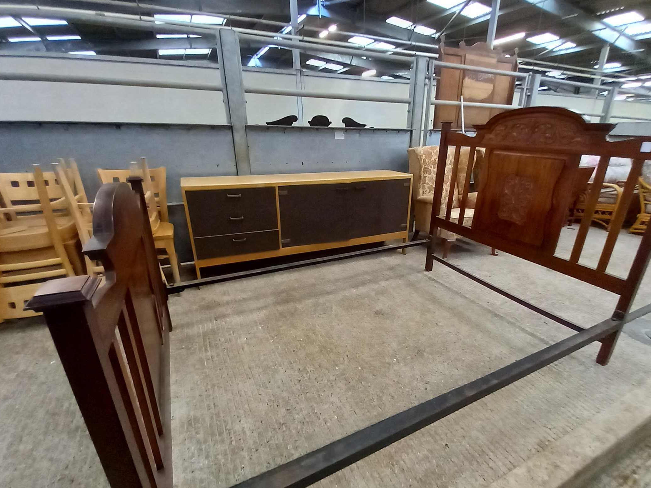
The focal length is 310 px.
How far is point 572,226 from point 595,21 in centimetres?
505

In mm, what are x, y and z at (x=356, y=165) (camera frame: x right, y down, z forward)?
(301, -707, 2782)

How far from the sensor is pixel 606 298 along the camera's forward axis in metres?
1.85

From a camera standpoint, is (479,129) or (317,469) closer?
(317,469)

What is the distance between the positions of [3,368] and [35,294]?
161 cm

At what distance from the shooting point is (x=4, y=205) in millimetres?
1960

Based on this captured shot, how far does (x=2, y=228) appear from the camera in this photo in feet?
5.86

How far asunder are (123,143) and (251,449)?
203cm

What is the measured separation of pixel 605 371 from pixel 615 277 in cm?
45

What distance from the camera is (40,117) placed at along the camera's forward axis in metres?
3.53

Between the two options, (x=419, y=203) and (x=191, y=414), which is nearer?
(x=191, y=414)

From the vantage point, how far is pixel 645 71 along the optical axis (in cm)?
844

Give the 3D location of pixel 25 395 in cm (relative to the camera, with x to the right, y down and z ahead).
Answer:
(-116, 60, 129)

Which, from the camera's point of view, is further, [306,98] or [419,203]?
[306,98]

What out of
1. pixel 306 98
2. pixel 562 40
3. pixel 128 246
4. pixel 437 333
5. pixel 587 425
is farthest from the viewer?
pixel 562 40

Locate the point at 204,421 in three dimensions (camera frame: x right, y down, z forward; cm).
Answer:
(-43, 65, 114)

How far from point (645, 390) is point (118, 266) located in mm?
1857

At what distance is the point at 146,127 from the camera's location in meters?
2.15

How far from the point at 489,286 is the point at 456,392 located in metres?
1.10

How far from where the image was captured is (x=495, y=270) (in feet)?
7.51

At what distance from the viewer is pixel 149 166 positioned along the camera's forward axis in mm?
2225

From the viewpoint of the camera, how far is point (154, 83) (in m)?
2.03

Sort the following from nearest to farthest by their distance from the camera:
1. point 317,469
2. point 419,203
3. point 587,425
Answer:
1. point 317,469
2. point 587,425
3. point 419,203
